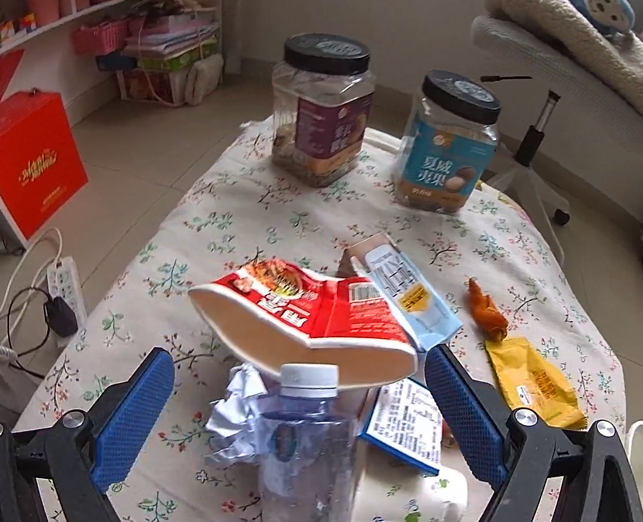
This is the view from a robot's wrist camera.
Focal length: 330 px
### The spot at pixel [153, 301] or the spot at pixel [286, 431]: which one is nearer the camera?
[a] the spot at pixel [286, 431]
[b] the spot at pixel [153, 301]
a

### What distance is the spot at pixel [402, 118] from the camera at?
[a] 44.2 in
[b] 22.0 in
[c] 88.9 in
a

### what's the real distance the spot at pixel [153, 301] to the spot at pixel [286, 431]
[a] 3.7 in
[b] 15.0 in
[c] 7.4 in
[d] 30.1 in
c

### The spot at pixel [194, 470]: less than 3.4 in from camera?
[a] Yes
[b] No
b

